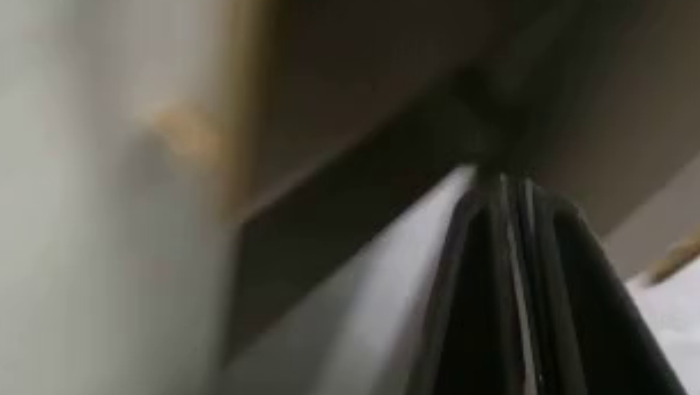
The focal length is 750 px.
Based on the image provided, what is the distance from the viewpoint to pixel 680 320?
3.046ft

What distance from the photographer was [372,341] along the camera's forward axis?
2.779 ft

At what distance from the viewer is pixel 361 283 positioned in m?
0.876

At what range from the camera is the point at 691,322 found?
922 millimetres
